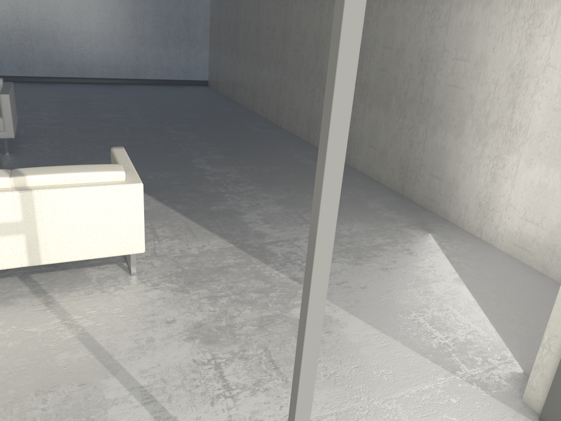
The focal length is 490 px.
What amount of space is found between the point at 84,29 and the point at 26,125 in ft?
12.1

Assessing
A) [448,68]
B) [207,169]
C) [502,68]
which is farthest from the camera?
[207,169]

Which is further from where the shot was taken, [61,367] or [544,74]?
[544,74]

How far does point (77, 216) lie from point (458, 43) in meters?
3.16

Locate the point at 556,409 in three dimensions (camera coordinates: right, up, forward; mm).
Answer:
(1147, -828, 2021)

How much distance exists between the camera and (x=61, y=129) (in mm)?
6004

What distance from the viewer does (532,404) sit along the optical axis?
7.08ft

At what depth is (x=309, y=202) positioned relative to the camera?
14.3 ft

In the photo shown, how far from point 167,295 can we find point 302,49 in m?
4.50

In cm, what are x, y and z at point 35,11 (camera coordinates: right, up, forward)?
(-429, 348, 852)

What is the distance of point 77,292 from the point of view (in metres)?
2.72

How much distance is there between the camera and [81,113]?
6909 mm

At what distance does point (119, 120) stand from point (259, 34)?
2567 mm

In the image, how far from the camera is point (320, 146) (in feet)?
3.48

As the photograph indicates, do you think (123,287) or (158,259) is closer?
(123,287)

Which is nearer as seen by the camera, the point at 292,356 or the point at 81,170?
the point at 292,356

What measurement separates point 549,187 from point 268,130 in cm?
417

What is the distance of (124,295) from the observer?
2728 mm

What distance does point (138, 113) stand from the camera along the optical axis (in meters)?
7.22

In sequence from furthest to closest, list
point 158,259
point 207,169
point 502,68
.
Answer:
point 207,169 → point 502,68 → point 158,259

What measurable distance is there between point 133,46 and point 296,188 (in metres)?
6.33

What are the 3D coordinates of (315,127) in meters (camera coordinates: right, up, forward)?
(0.44, 1.05, 6.20)

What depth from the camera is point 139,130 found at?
20.5 ft
